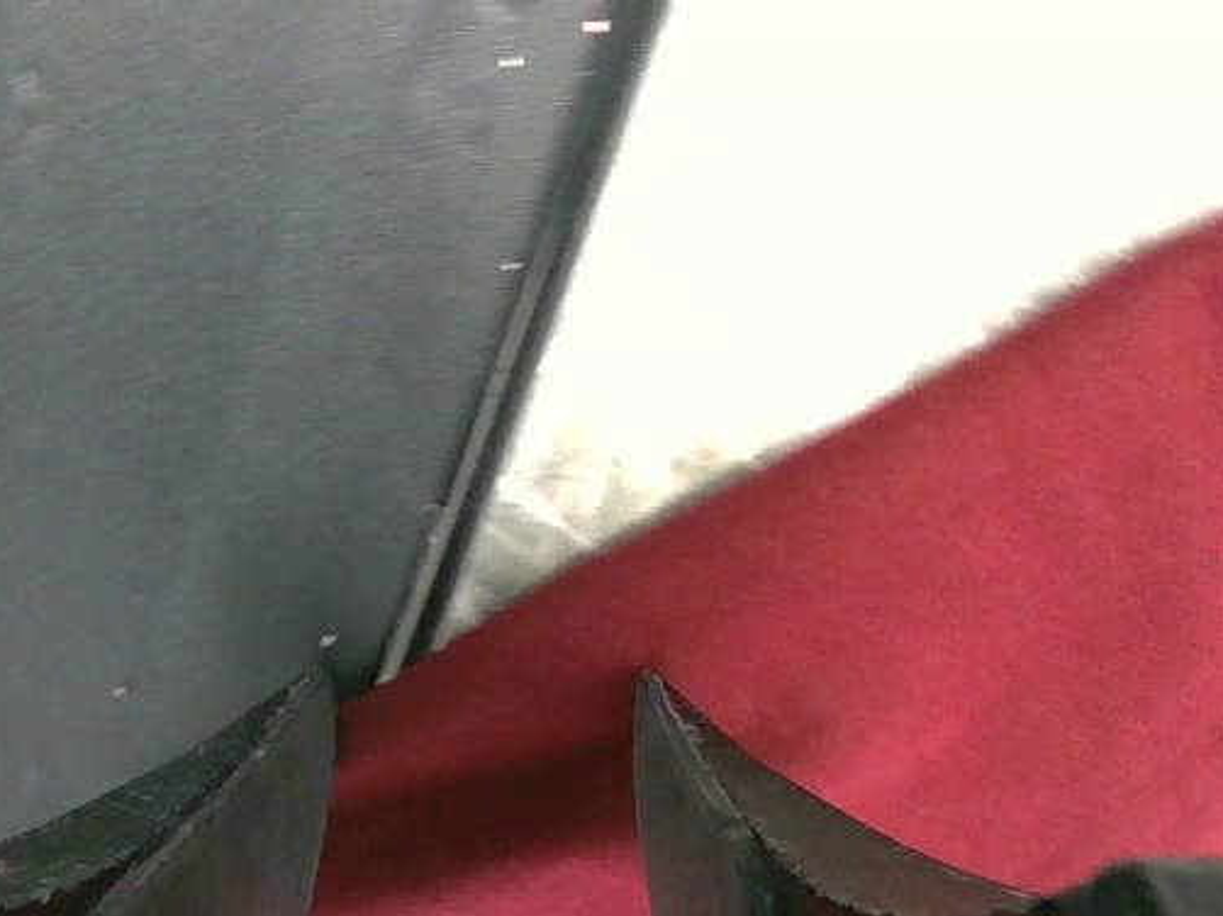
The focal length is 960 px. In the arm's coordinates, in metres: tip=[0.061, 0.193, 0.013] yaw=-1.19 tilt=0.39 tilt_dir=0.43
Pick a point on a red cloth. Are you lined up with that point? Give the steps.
Red cloth: pixel (985, 615)
Going straight down, the gripper lands at: (480, 689)
Offset right in the picture ≈ 0.077 m
Offset up in the picture ≈ 0.014 m
Picture right, in the arm's axes = (cos(yaw), sin(yaw)) = (cos(-1.19), sin(-1.19)) = (0.372, -0.928)
Picture up, in the arm's axes = (-sin(yaw), cos(yaw)) = (0.928, 0.372)
Move = offset right × picture right + offset up × picture up = 0.077 × (0.372, -0.928) + 0.014 × (0.928, 0.372) = (0.042, -0.066) m
New position = tip + move = (0.061, 0.193) + (0.042, -0.066) = (0.103, 0.127) m
Length of the move = √(0.042² + (-0.066)²) = 0.078 m
Lined up (within 0.02 m)? 0.078 ≥ 0.02, so no
